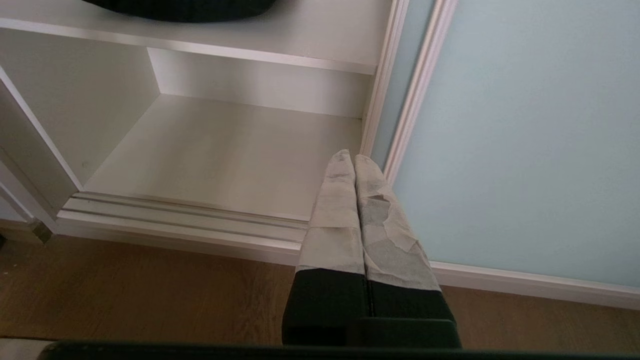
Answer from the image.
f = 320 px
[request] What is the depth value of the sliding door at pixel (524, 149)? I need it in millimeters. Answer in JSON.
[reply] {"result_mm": 511}
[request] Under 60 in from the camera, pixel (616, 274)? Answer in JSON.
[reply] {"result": true}
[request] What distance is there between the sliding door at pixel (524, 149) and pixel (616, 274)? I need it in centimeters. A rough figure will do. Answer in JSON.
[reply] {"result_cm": 56}
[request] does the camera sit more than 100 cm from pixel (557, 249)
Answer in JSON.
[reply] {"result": false}
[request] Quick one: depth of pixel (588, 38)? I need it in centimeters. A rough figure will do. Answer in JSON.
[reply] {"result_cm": 38}
